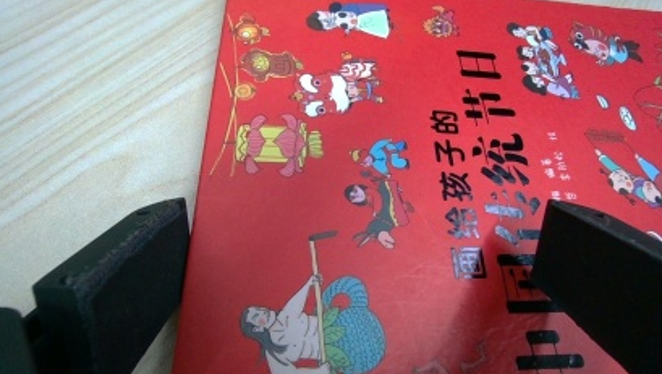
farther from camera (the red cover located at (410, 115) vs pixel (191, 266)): The red cover located at (410, 115)
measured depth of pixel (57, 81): 5 inches
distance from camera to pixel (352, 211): 4 inches
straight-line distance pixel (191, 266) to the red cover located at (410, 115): 3 inches
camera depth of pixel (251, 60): 4 inches
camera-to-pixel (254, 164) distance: 4 inches
